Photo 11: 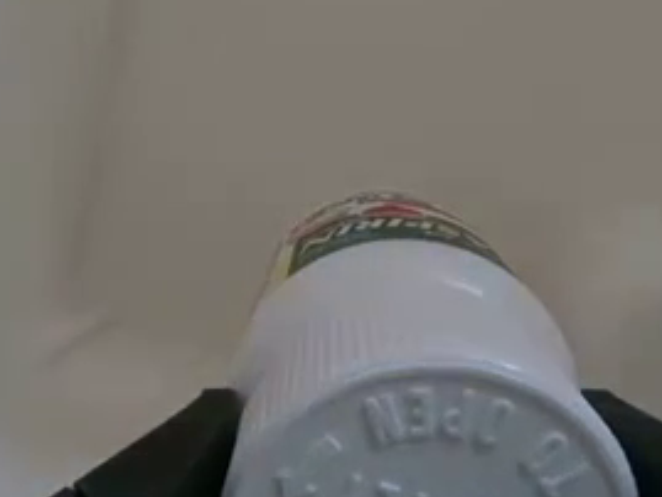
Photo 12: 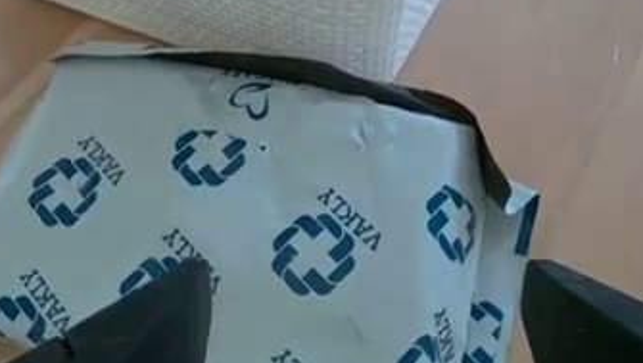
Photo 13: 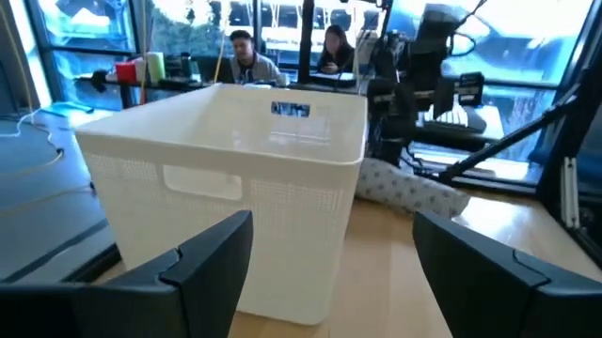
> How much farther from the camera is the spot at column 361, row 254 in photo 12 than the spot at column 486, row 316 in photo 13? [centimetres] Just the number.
11.2
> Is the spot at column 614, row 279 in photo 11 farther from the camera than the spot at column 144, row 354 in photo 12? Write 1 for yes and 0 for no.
1
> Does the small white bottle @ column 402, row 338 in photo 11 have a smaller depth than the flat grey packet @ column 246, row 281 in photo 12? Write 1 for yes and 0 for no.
1
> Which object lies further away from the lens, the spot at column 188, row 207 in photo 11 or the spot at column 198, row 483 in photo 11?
spot at column 188, row 207 in photo 11
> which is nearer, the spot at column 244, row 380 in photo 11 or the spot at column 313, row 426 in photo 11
spot at column 313, row 426 in photo 11
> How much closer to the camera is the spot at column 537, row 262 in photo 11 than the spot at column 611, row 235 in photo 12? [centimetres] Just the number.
4.0
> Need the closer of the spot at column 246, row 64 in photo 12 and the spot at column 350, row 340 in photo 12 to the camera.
spot at column 350, row 340 in photo 12
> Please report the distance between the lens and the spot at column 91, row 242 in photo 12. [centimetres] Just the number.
19.2
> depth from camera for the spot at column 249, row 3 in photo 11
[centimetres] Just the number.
19.2
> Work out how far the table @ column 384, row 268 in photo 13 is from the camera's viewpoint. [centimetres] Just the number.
47.3
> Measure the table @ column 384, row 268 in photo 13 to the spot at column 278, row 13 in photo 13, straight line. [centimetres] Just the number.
323.9
